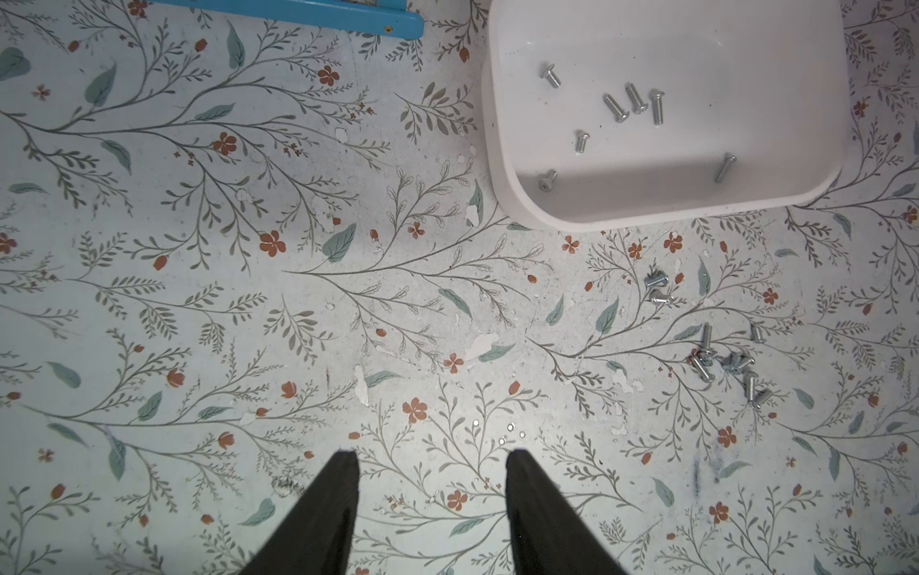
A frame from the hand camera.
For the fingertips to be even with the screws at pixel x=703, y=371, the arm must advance 0.15 m.
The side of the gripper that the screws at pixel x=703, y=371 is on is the right.
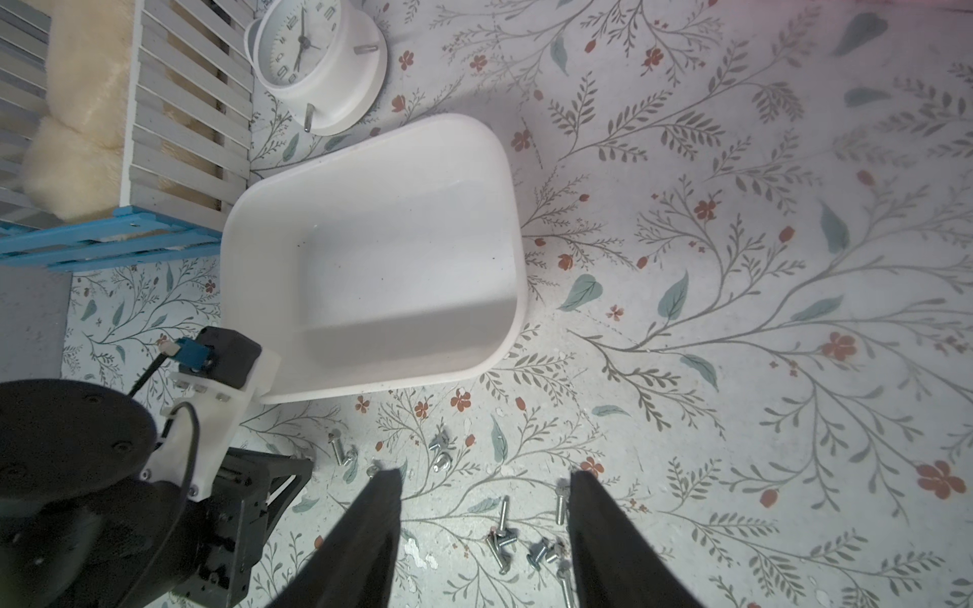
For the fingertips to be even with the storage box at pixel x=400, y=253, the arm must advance 0.22 m.
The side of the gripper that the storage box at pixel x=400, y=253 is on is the left.
